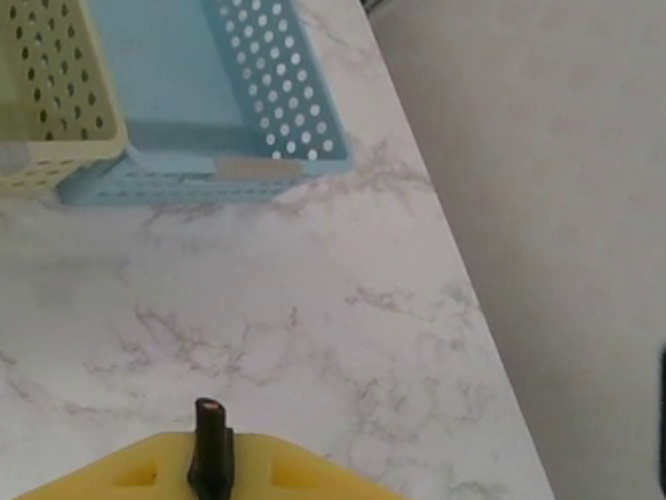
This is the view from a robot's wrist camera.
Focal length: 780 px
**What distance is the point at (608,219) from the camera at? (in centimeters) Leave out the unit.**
79.1

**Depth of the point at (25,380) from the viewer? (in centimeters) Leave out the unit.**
40.7

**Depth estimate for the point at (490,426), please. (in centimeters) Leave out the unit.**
72.7

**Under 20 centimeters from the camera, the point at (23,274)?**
No

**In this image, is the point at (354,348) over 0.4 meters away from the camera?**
Yes

